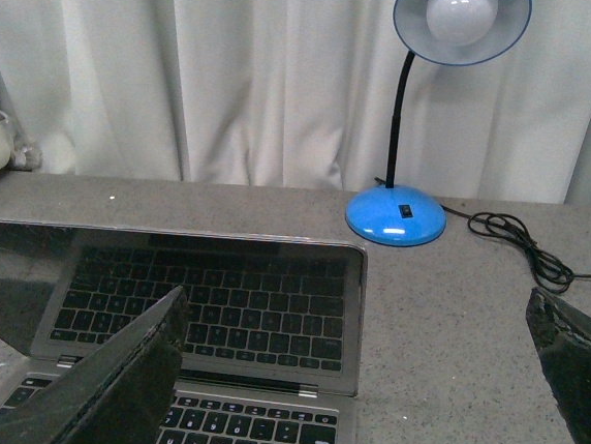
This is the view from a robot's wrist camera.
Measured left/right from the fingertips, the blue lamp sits 119 mm to the right.
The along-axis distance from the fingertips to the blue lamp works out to 317 mm.
